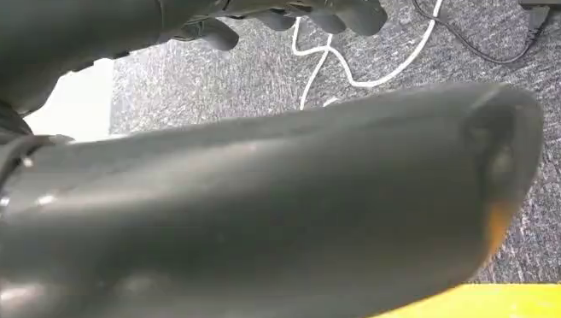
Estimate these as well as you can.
Query: Report the depth value at point <559, 271>.
Result: Point <559, 271> sits about 37.8 cm away.
Query: Work out how far point <437, 73> is from the camera's viewpoint.
Result: Close to 48.2 cm.
Query: distance point <415, 58> and point <437, 73>
Result: About 4.0 cm, straight-line.
Query: Estimate the camera's range to point <162, 78>.
Result: Point <162, 78> sits about 94.9 cm away.
Query: Give the depth of point <482, 26> relative to the camera.
Result: About 45.8 cm from the camera.
Query: What distance separates point <415, 58> from the camera?
Result: It's roughly 50.5 cm from the lens.
